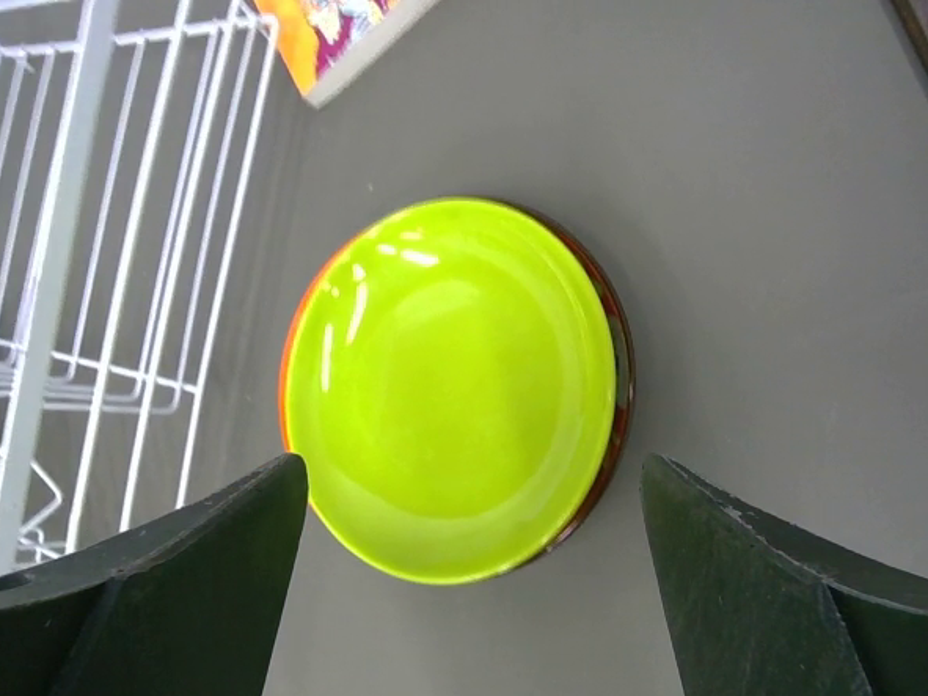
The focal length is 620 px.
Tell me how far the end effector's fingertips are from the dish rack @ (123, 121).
14.5 inches
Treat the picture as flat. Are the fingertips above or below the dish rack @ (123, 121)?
below
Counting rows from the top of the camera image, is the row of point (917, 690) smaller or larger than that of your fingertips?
larger
